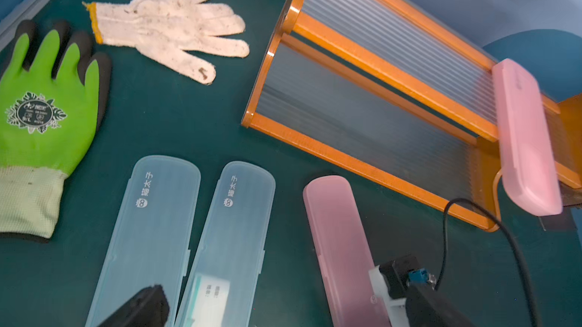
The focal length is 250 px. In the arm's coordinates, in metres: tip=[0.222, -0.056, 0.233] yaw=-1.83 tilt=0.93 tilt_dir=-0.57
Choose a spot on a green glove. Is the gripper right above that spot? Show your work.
Green glove: at (29, 113)
Where the gripper would land: (213, 268)
Gap right in the picture: about -0.201 m
Gap up in the picture: about 0.140 m
Picture right, in the arm's axes = (cos(yaw), sin(yaw)) = (cos(-1.83), sin(-1.83)) = (-0.256, -0.967)
Picture up, in the arm's axes = (-sin(yaw), cos(yaw)) = (0.967, -0.256)
Move = gap right * picture right + gap up * picture up = -0.201 * (-0.256, -0.967) + 0.140 * (0.967, -0.256) = (0.187, 0.159) m
Goal = tip + move = (0.222, -0.056) + (0.187, 0.159) = (0.409, 0.103) m
Length of the move = sqrt(0.187^2 + 0.159^2) = 0.245 m
Lined up (within 0.02 m)? 0.245 >= 0.02, so no
